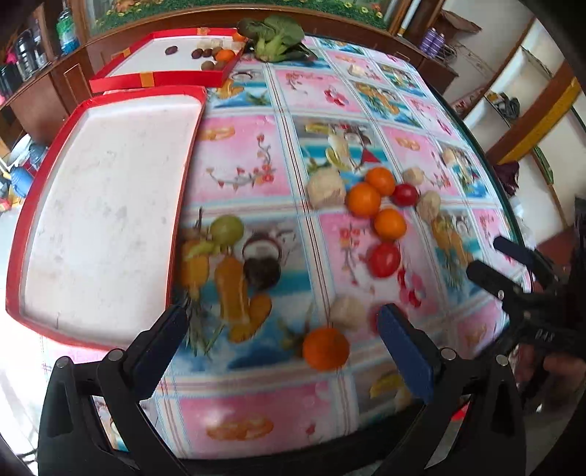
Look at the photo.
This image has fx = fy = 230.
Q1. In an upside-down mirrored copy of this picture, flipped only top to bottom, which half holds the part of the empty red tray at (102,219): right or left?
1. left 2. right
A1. 1

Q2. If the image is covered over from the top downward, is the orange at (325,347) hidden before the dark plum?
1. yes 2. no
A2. 2

